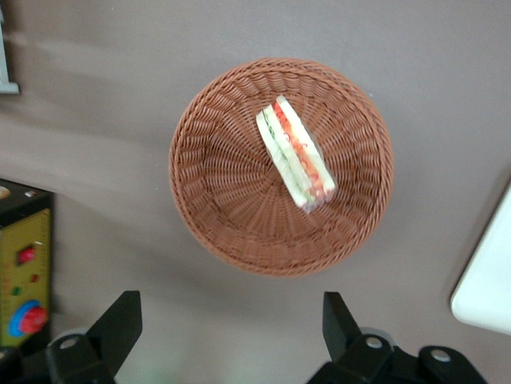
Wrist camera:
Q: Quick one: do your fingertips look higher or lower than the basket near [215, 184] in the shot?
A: lower
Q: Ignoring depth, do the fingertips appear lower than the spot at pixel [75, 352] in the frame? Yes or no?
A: no
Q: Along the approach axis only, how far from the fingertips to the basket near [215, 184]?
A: 309 mm
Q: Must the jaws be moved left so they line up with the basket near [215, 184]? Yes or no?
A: yes
